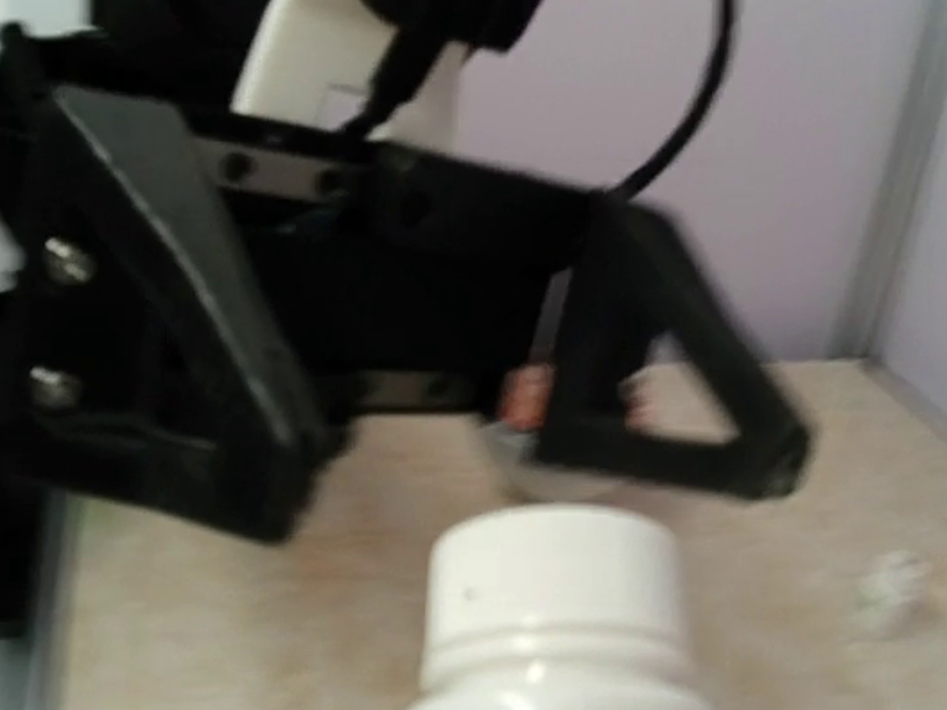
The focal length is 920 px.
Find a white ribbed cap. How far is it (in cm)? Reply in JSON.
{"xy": [560, 565], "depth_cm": 8.7}
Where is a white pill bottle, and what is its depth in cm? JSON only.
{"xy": [556, 655], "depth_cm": 8.1}
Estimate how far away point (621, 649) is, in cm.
8.3
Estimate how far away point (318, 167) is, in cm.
18.1
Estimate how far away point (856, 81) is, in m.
0.815
